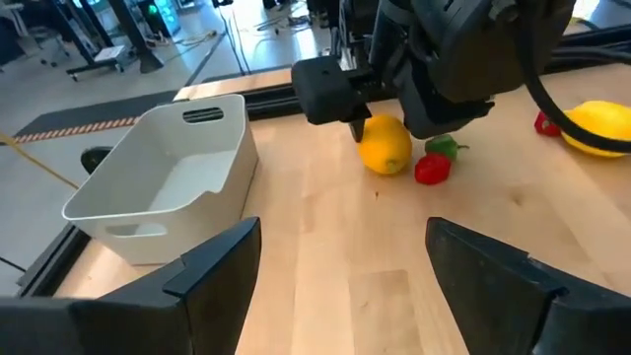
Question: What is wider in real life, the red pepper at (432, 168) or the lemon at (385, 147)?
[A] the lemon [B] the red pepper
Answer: A

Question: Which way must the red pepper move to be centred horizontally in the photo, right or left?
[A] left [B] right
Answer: A

